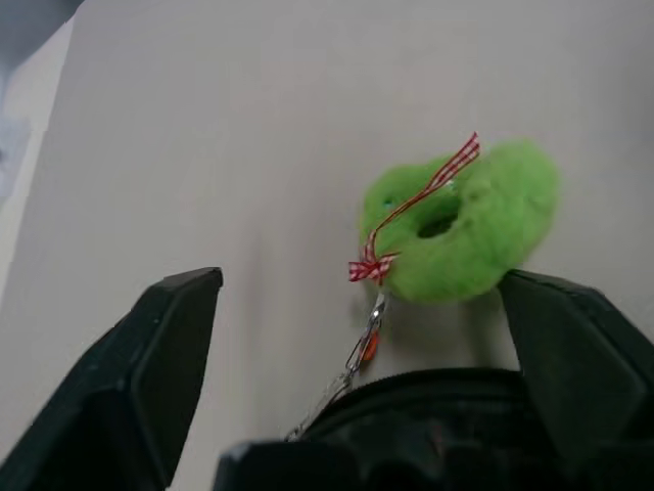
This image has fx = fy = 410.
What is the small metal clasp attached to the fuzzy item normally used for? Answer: Clipping it onto something
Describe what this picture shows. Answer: A fuzzy bright green plush keychain with a red-and-white checked ribbon and a metal clasp lies on a pale surface, with dark gripper fingers at the lower edge of the view.
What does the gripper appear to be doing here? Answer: Reaching for a plush keychain
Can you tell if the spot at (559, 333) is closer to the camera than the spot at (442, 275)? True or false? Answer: true
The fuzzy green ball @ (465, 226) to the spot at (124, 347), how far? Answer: approx. 83 millimeters
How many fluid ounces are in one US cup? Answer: 8 fluid ounces
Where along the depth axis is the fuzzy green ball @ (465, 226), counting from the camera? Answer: approx. 105 millimeters
